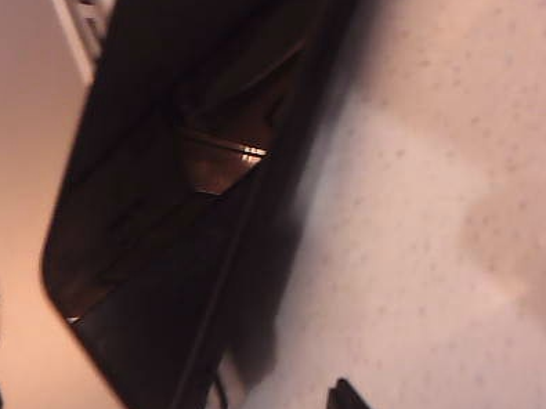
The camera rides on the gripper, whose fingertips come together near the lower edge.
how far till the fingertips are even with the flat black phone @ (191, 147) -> Estimated 8.6 cm.
